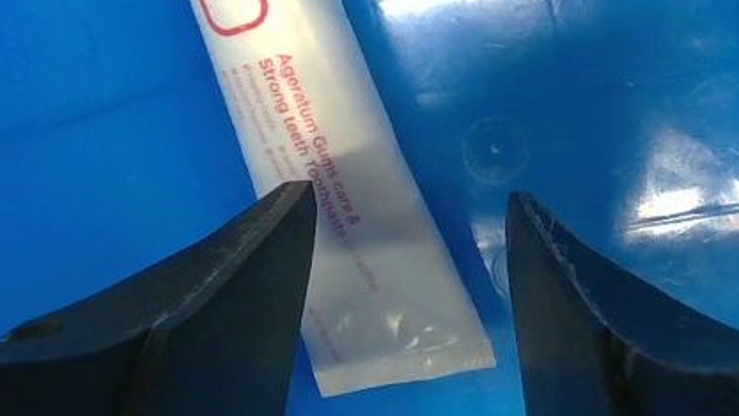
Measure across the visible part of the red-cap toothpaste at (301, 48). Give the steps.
Actual size ≈ 3.0 cm
Edges: (218, 78), (353, 31)
Size in the image = √((353 - 218)² + (78 - 31)²) = 143 px
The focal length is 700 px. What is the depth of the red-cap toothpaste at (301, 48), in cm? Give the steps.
Distance = focal length · actual size / size in the image = 700 · 3.0 / 143 = 14.7 cm
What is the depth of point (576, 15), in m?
0.158
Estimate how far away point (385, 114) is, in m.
0.157
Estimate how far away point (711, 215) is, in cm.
16.3
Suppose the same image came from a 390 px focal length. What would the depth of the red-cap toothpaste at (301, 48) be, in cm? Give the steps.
Distance = focal length · actual size / size in the image = 390 · 3.0 / 143 = 8.2 cm
